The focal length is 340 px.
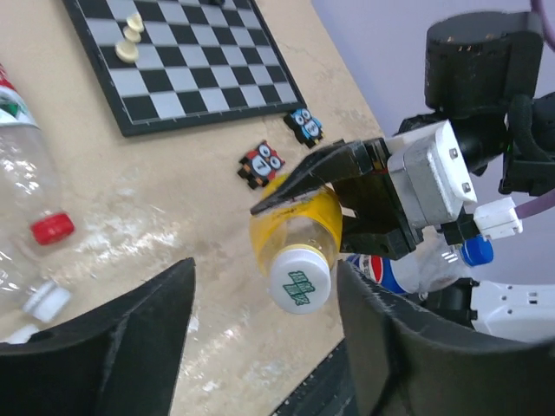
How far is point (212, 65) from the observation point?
1.616 ft

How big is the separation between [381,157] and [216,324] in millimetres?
281

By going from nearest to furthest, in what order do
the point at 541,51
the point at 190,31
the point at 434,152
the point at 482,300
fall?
the point at 434,152
the point at 541,51
the point at 482,300
the point at 190,31

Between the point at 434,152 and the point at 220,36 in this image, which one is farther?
the point at 220,36

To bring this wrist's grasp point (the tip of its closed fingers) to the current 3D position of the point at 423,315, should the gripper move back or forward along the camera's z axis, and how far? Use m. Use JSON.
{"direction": "back", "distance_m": 0.063}

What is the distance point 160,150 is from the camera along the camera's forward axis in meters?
0.426

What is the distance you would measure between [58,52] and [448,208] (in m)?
0.451

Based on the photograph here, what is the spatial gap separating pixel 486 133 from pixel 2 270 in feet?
1.287

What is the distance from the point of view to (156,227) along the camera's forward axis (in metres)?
0.391

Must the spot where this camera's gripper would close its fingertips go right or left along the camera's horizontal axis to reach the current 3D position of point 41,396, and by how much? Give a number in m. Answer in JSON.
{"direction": "left", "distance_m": 0.031}

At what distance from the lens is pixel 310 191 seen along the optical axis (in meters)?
0.249

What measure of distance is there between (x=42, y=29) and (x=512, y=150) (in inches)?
19.58

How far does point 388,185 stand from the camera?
0.227 m

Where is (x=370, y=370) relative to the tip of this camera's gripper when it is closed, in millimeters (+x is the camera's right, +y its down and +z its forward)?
(32, 20, -56)

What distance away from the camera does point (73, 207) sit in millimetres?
349

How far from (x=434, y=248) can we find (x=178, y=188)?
0.307 metres

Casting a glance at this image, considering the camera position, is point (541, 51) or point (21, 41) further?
point (21, 41)

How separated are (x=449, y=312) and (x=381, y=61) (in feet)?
1.720

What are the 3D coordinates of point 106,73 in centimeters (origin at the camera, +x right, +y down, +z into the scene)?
(-20.9, -16.2, 39.5)

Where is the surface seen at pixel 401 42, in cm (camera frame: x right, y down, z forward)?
(23.7, -33.5, 66.9)

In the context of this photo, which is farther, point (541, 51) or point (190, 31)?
point (190, 31)

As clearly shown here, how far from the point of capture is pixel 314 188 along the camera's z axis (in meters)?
0.243

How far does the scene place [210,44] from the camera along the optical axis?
503 millimetres

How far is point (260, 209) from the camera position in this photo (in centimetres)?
24.4

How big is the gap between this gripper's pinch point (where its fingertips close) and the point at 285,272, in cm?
2.3

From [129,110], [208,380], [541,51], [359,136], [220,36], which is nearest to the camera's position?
[541,51]

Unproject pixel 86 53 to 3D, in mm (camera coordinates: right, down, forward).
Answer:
(-231, -185, 392)
